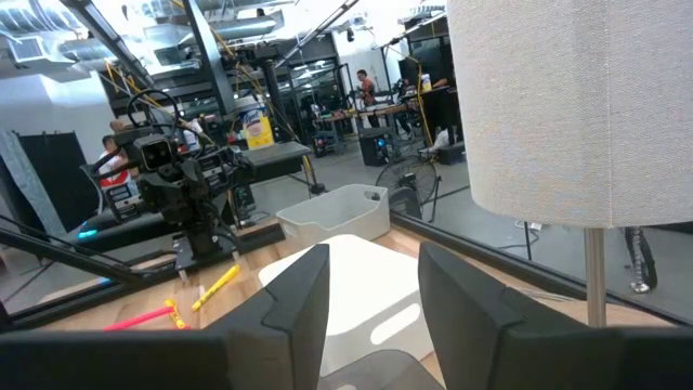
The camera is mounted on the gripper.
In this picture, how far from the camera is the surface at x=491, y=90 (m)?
0.21
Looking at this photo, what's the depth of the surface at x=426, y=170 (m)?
2.94
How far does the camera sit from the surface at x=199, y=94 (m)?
5.06
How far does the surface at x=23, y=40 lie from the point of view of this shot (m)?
4.35
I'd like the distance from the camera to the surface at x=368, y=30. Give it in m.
5.08
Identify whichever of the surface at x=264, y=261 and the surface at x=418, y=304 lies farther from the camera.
surface at x=264, y=261
